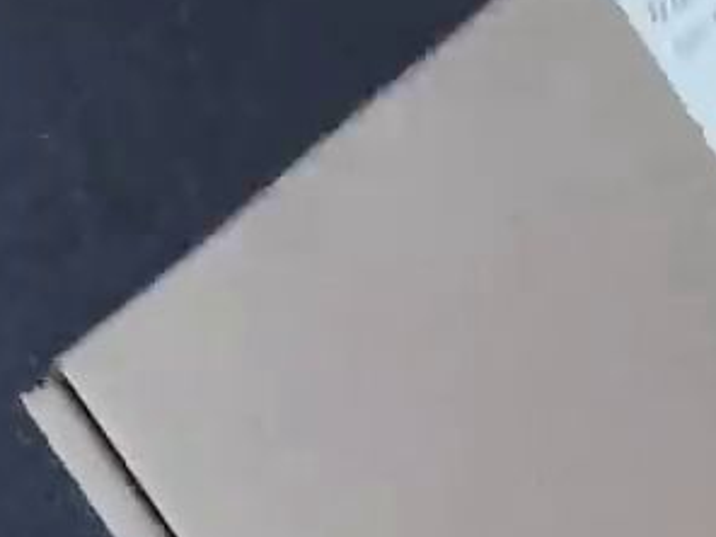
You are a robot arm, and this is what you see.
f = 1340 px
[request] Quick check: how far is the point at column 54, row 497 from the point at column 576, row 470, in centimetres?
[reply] about 13.3 cm
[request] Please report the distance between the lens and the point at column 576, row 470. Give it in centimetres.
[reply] about 18.0 cm
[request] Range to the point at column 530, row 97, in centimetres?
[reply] about 18.0 cm
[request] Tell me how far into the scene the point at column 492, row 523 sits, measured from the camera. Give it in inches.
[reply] about 7.1 in
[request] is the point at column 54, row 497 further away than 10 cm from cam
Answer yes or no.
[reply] yes
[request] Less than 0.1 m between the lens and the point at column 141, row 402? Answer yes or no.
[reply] no
